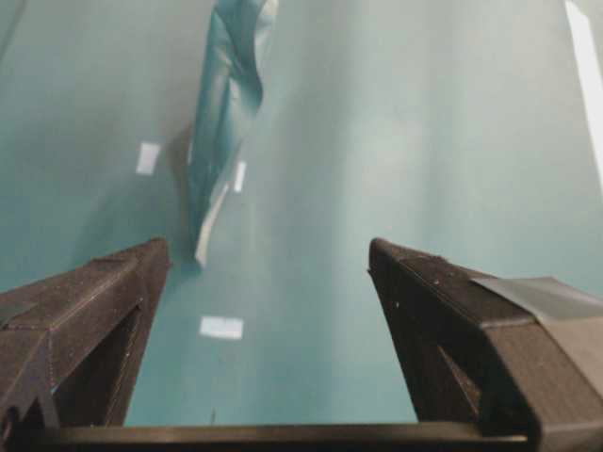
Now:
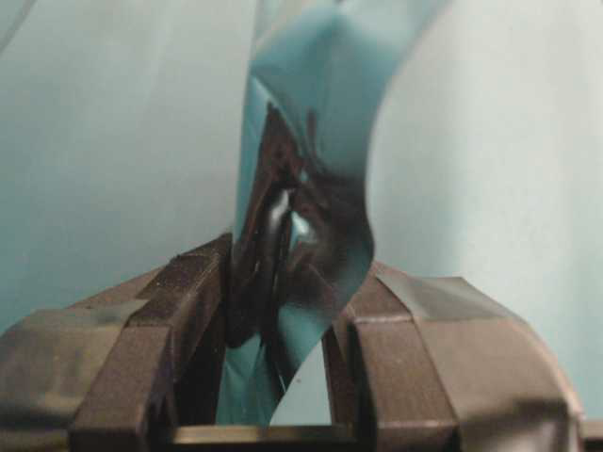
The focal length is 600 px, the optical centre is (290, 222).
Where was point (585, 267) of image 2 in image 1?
[437, 177]
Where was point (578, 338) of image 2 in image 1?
[429, 218]
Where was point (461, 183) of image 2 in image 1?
[363, 126]
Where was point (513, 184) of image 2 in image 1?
[397, 127]
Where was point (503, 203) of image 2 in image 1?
[389, 139]
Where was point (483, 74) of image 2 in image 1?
[384, 57]
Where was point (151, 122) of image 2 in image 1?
[167, 87]
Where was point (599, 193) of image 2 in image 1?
[452, 133]
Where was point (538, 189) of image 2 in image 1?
[413, 130]
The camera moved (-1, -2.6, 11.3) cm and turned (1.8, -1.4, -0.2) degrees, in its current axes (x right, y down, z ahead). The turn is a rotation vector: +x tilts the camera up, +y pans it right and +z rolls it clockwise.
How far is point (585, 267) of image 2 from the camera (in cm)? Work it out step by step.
In image 1: (437, 177)
Lens distortion: small
Corrected for the turn = (437, 177) rotated by (-1.8, 1.4, 0.2) degrees = (452, 196)
Shift in x = 452 − 585 = -133 px
Pixels from centre = 452 − 290 = 162 px
Depth = (focal length × move right − pixels from centre × move ahead) / shift = (600 × (-1) − 162 × 11.3) / (-133) = (-600 − 1830.6) / (-133) = -2430.6 / (-133) = 18.3 cm
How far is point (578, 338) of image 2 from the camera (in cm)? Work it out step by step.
In image 1: (429, 218)
Lens distortion: small
Corrected for the turn = (429, 218) rotated by (-1.8, 1.4, 0.2) degrees = (445, 237)
Shift in x = 445 − 578 = -133 px
Pixels from centre = 445 − 290 = 155 px
Depth = (focal length × move right − pixels from centre × move ahead) / shift = (600 × (-1) − 155 × 11.3) / (-133) = (-600 − 1751.5) / (-133) = -2351.5 / (-133) = 17.7 cm
